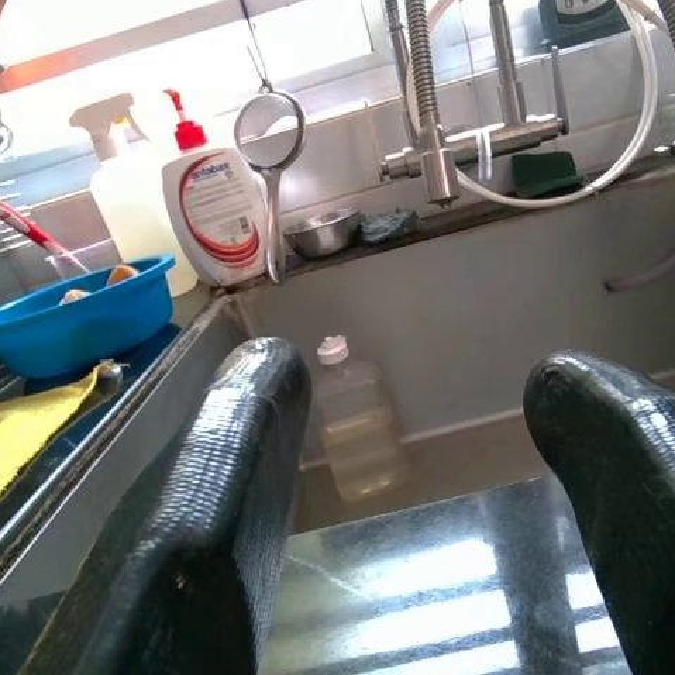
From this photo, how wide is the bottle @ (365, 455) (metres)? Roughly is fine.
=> 0.07
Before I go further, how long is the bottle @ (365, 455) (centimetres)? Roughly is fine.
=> 17
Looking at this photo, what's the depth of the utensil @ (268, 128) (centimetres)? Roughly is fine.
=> 58
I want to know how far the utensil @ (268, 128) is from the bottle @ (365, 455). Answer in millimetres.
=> 347
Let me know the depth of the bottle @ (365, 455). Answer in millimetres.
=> 568
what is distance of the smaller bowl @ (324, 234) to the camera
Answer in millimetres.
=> 569
